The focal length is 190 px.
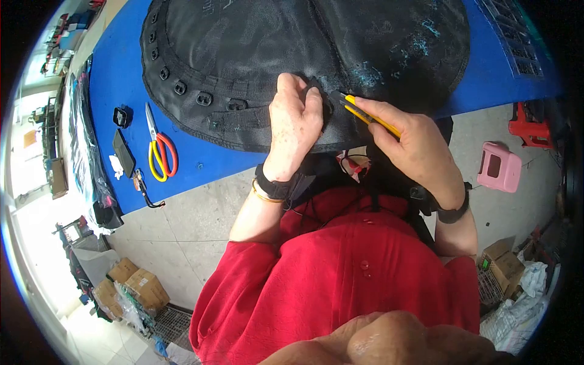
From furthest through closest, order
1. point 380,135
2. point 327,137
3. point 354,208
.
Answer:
point 354,208 > point 327,137 > point 380,135

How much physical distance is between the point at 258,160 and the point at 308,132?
0.133 meters

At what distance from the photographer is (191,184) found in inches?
15.24

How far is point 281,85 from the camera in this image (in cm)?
23.7

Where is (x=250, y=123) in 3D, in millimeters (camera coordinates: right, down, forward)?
(-69, -95, 311)

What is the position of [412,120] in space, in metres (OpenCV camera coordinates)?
(0.139, -0.065, 0.172)

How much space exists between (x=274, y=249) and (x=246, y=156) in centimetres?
17.6

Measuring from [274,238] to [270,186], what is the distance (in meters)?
0.109

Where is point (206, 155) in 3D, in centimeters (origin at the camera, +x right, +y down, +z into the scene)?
(-17.0, -4.6, 35.4)

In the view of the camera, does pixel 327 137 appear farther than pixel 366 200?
No

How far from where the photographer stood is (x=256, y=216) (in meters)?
0.313

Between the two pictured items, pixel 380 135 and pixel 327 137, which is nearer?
pixel 380 135

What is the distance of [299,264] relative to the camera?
0.204 m

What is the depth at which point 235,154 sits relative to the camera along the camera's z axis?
34.3cm

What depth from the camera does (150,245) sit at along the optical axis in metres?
1.686

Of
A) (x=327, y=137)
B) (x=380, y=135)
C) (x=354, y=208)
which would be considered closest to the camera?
(x=380, y=135)

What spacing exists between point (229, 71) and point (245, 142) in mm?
145

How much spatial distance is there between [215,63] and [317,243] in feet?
1.194

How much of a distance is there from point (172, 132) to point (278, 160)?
0.285 meters

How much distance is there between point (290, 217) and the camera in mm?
443

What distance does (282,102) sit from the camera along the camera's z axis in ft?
0.758

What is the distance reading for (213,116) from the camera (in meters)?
0.324
